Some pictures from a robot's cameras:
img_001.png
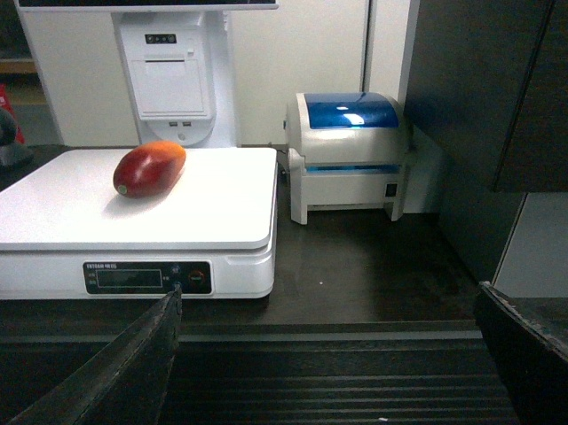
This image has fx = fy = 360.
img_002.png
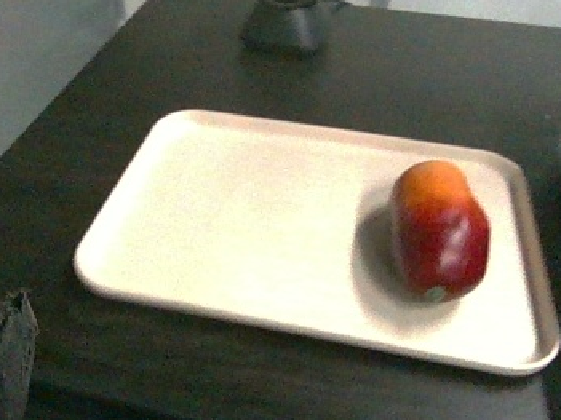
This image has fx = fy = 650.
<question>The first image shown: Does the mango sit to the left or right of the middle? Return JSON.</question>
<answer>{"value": "left"}</answer>
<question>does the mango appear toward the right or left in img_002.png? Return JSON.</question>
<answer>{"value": "right"}</answer>
